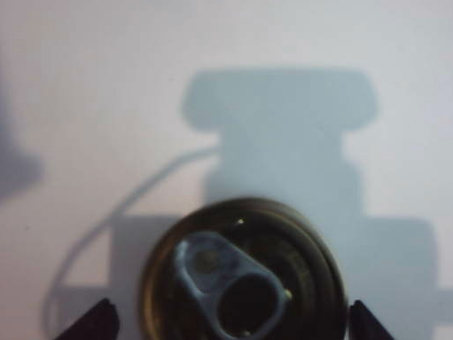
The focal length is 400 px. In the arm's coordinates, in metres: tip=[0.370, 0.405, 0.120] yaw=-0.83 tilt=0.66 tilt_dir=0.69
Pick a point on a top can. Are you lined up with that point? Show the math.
Top can: pixel (243, 295)
Going straight down, the gripper lands at: (237, 304)
Gap right in the picture ≈ 0.001 m
Gap up in the picture ≈ 0.002 m
Picture right, in the arm's axes = (cos(yaw), sin(yaw)) = (cos(-0.83), sin(-0.83)) = (0.675, -0.738)
Picture up, in the arm's axes = (-sin(yaw), cos(yaw)) = (0.738, 0.675)
Move = gap right * picture right + gap up * picture up = 0.001 * (0.675, -0.738) + 0.002 * (0.738, 0.675) = (0.002, 0.001) m
Goal = tip + move = (0.370, 0.405) + (0.002, 0.001) = (0.372, 0.406) m
Length of the move = sqrt(0.002^2 + 0.001^2) = 0.002 m
Lined up (within 0.02 m)? 0.002 < 0.02, so yes
